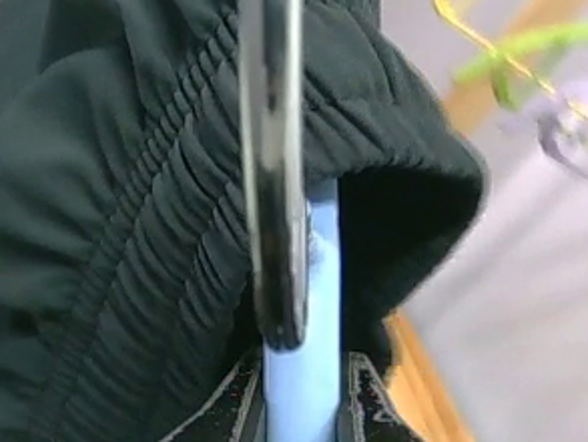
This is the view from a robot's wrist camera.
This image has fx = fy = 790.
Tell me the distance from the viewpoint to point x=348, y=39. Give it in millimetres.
Roughly 130 millimetres from the viewpoint.
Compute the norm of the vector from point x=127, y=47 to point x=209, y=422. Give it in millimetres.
The distance is about 89 millimetres.
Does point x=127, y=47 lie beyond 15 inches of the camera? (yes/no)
no
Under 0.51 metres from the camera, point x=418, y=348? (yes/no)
no
